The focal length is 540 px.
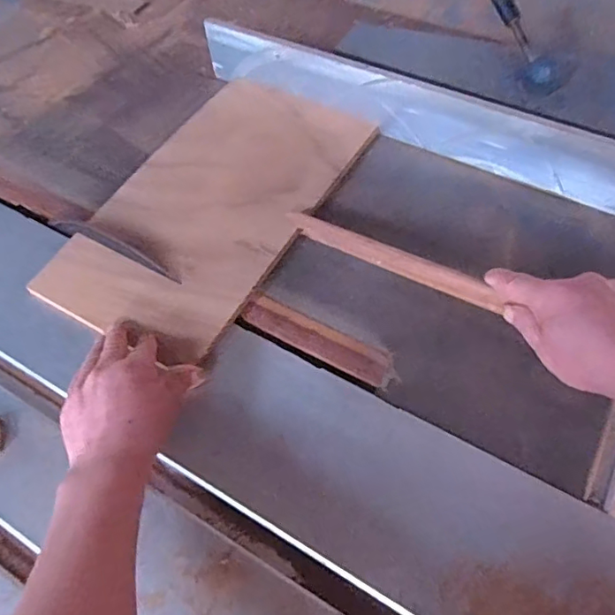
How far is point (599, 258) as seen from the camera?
1.855 feet

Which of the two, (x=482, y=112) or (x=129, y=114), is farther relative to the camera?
(x=129, y=114)

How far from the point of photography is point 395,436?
46.2 cm

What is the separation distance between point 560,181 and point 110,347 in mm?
490

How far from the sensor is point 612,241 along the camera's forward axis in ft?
1.855

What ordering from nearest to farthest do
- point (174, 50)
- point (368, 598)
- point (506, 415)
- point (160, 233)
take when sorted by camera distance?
point (368, 598) < point (506, 415) < point (160, 233) < point (174, 50)

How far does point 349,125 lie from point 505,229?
224 mm

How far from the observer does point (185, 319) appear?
20.56 inches

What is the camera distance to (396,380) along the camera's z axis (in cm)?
49.3

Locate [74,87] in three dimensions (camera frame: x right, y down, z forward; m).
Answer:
(-0.325, -0.307, 0.756)

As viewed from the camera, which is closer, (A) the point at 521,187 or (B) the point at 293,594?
(B) the point at 293,594

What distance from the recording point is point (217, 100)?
2.256 ft

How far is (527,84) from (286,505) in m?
0.508

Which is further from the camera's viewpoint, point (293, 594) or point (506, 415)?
point (506, 415)

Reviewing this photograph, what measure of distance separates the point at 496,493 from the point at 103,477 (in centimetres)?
29.7

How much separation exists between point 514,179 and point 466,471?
337mm

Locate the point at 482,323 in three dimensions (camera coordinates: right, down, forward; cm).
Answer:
(16.6, 1.5, 51.1)

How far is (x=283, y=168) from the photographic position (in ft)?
2.020

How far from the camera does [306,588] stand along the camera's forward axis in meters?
0.406

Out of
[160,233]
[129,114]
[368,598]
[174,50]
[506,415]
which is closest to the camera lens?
[368,598]

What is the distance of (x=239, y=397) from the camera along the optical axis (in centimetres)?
49.0

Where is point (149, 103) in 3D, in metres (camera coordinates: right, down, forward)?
(-0.207, -0.267, 0.710)

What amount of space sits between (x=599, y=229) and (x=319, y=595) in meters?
0.454
